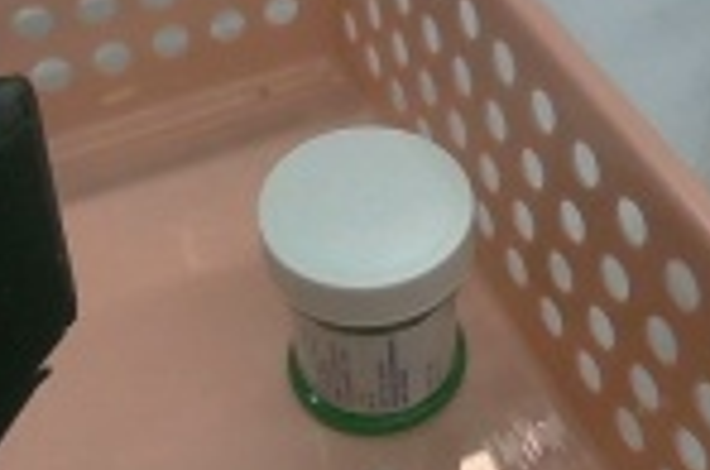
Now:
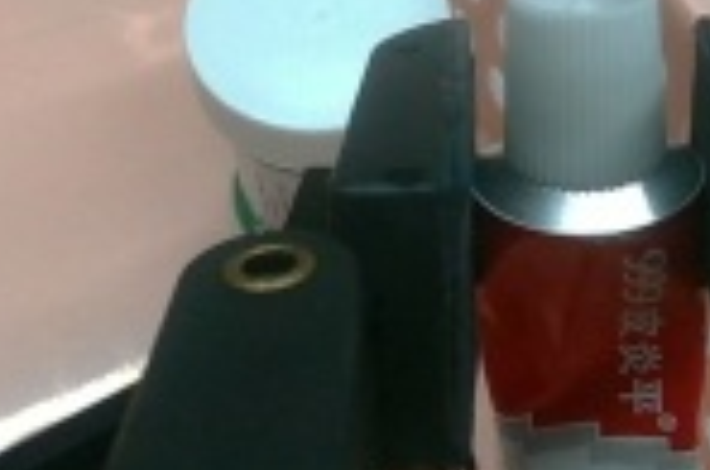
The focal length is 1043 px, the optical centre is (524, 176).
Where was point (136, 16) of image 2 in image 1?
[198, 224]
